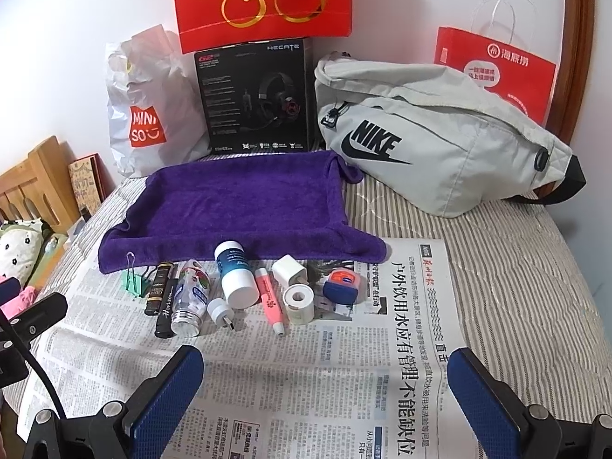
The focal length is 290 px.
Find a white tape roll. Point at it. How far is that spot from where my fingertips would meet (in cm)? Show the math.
Where the fingertips would meet: pixel (328, 345), depth ≈ 12.9 cm
White tape roll: pixel (300, 297), depth ≈ 28.4 cm
Ahead = object depth − fingertip depth = 28.4 − 12.9 = 15.5 cm
Right of the fingertips ≈ -2.6 cm
Down from the fingertips ≈ -0.6 cm
Straight-line distance = √(ahead² + right² + down²) = √(15.5² + (-2.6)² + (-0.6)²) = 15.7 cm
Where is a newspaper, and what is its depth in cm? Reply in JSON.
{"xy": [326, 438], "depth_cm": 20.7}
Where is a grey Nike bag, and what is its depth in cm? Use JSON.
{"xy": [448, 143], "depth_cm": 32.1}
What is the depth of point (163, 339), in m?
0.270
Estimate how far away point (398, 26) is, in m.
0.398
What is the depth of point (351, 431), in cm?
21.0
